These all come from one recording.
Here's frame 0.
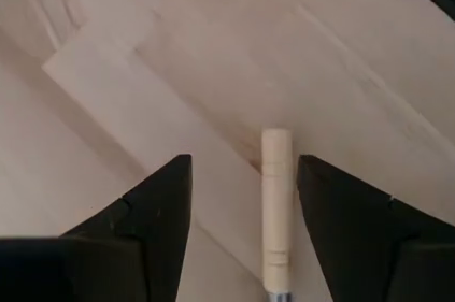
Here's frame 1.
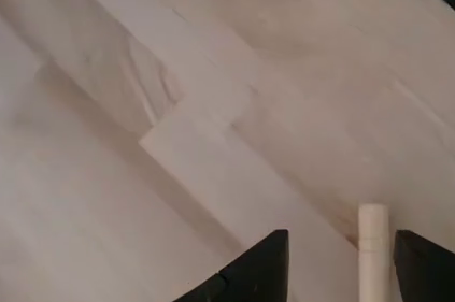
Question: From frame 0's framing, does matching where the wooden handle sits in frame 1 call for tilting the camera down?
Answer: no

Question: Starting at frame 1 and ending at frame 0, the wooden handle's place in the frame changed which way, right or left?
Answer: left

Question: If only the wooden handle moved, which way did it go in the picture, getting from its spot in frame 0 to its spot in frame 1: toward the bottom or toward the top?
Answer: toward the bottom

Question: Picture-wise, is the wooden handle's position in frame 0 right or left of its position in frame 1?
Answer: left

